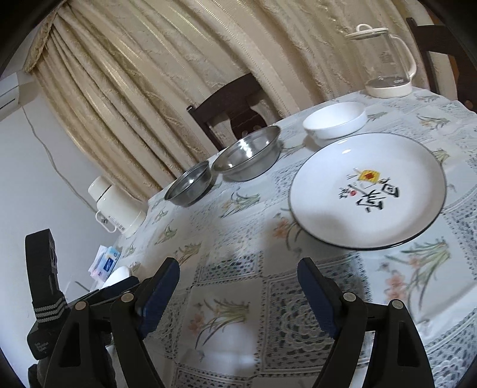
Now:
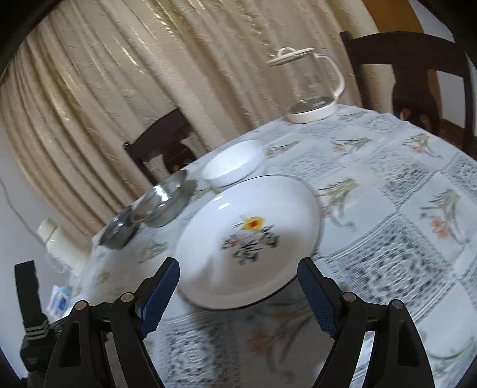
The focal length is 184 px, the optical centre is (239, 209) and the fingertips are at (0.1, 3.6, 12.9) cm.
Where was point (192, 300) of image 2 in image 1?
[321, 239]
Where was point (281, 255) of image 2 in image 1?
[406, 205]
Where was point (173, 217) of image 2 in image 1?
[262, 171]
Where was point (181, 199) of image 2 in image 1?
[273, 153]
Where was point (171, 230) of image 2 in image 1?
[262, 183]
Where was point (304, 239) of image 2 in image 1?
[427, 192]
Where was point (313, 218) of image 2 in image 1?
[435, 175]
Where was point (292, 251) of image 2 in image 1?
[417, 202]
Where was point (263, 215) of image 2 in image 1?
[376, 169]
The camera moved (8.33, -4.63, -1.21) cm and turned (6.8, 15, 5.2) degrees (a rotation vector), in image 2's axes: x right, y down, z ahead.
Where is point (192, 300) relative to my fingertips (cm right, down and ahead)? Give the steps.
Same point in image 1: (321, 239)
Lens distortion: too large to triangulate
Depth ≈ 14.8 cm
Right of the camera ≈ -4.3 cm
Down from the camera ≈ 8.2 cm
From the fingertips = (right, down, depth) - fingertips = (-4.3, 8.2, 14.8) - (0.1, 3.6, 12.9) = (-4.4, 4.6, 1.9) cm
Between the fingers? no
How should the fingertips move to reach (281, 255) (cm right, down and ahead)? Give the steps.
Same point in image 1: (406, 205)
Lens distortion: too large to triangulate
Depth ≈ 17.5 cm
Right of the camera ≈ 4.1 cm
Down from the camera ≈ 4.5 cm
From the fingertips = (right, down, depth) - fingertips = (4.1, 4.5, 17.5) - (0.1, 3.6, 12.9) = (4.0, 0.9, 4.6) cm
Between the fingers? no
